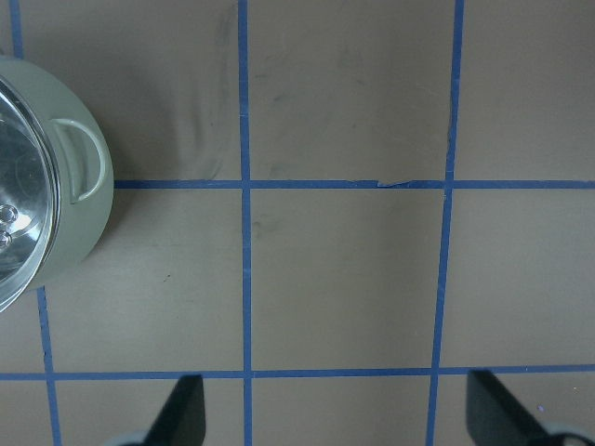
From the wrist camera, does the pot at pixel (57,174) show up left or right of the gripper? For the pot at pixel (57,174), it's left.
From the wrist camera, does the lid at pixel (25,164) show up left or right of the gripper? For the lid at pixel (25,164), it's left.
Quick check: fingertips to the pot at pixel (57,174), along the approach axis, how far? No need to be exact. 8 in more.
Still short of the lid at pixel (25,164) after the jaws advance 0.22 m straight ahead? yes
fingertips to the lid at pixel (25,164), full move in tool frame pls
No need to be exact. The gripper should go 12 in to the left, 4 in up and 11 in forward.
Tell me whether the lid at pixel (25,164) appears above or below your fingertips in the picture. The lid at pixel (25,164) appears above the fingertips in the picture.
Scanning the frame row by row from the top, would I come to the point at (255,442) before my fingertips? No.
